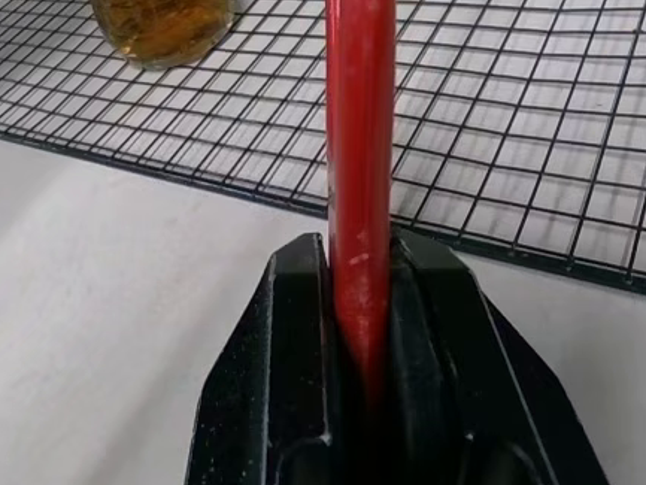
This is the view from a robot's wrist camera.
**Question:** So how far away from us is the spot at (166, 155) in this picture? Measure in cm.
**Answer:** 20.9 cm

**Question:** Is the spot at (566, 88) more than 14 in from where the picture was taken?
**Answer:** No

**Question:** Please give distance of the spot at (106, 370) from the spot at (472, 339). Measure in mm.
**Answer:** 122 mm

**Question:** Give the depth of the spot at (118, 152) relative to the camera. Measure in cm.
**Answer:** 21.7 cm

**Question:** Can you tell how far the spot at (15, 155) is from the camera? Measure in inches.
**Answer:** 9.1 in

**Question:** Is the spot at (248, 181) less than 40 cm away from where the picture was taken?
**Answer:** Yes

